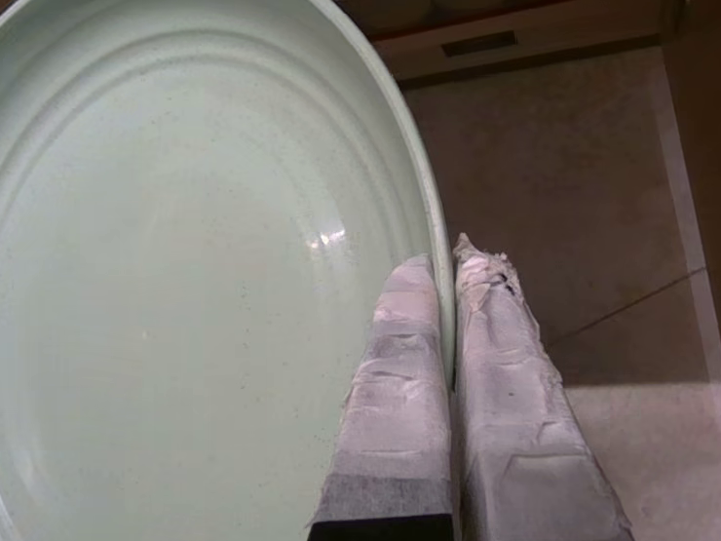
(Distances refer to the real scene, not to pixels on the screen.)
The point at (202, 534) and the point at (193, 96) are 12 centimeters apart.
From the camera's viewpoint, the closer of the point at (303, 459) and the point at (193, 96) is the point at (303, 459).
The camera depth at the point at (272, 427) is 16 centimeters.
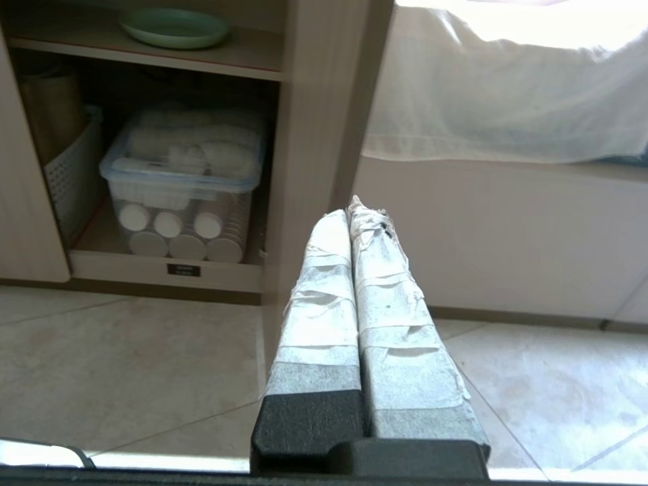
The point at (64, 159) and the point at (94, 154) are 15 centimeters apart.
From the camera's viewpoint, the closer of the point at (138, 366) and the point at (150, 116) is the point at (138, 366).
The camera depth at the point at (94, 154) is 101 centimeters.
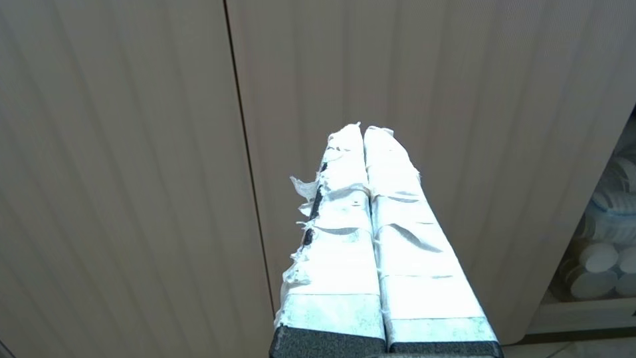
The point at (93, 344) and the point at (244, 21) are 59 centimeters apart.
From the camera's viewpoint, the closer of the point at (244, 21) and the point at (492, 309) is the point at (244, 21).
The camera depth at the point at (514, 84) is 43 centimeters.
